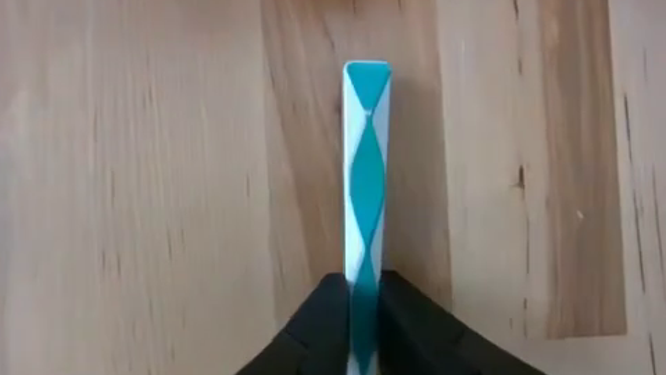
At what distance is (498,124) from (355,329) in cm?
6.2

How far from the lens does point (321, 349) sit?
6.6 centimetres

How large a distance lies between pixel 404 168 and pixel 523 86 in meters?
0.04

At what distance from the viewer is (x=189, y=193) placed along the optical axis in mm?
110

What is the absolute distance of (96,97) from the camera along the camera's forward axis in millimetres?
111

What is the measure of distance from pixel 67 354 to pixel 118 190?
0.04 meters

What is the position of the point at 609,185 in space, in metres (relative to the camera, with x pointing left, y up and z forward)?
(-0.070, 0.000, 0.114)

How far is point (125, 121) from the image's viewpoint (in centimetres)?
11.1

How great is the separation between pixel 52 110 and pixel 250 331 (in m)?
0.07

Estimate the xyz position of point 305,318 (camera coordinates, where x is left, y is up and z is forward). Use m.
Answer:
(0.005, -0.023, 0.077)

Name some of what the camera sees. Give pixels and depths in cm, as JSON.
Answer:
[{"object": "teal-and-white twisted handle", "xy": [365, 159], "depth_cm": 9.9}]

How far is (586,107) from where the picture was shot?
0.379 feet

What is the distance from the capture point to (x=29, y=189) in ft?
0.36

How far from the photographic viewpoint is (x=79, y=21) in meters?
0.11

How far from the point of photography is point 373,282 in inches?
3.84
